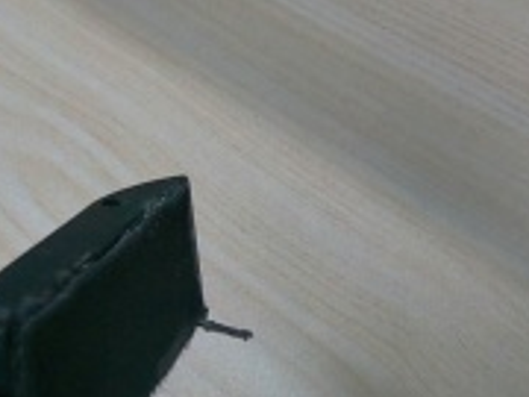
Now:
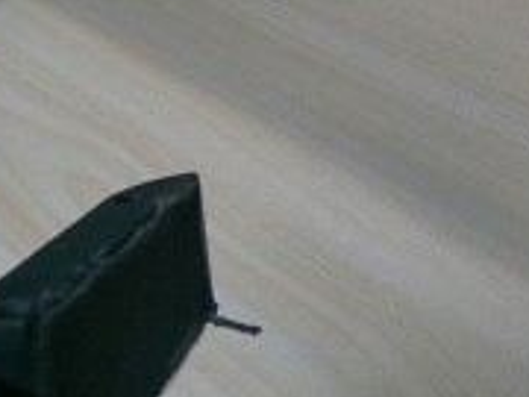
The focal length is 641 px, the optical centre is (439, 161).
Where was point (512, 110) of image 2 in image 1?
[526, 101]
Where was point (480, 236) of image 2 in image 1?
[488, 248]
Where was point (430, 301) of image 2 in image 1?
[430, 321]
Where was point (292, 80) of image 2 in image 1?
[276, 56]
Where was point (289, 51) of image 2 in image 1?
[273, 21]
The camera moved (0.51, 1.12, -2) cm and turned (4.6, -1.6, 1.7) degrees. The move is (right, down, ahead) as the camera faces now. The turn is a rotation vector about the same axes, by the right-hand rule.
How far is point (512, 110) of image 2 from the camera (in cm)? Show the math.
In image 1: (526, 101)
Lens distortion: small
Without the rotation = (526, 101) rotated by (-4.6, 1.6, -1.7) degrees = (543, 150)
Parallax in y = 150 - 110 = 40 px
Pixels from centre = 150 - 161 = -11 px
Depth = (focal length · move down - pixels from centre · move ahead) / parallax = (641 · 1.12 - (-11) · (-2)) / 40 = (717.92 - 22) / 40 = 695.92 / 40 = 17.4 cm
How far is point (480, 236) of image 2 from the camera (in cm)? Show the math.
In image 1: (488, 248)
Lens distortion: small
Without the rotation = (488, 248) rotated by (-4.6, 1.6, -1.7) degrees = (510, 300)
Parallax in y = 300 - 236 = 64 px
Pixels from centre = 300 - 161 = 139 px
Depth = (focal length · move down - pixels from centre · move ahead) / parallax = (641 · 1.12 - 139 · (-2)) / 64 = (717.92 - (-278)) / 64 = 995.92 / 64 = 15.6 cm
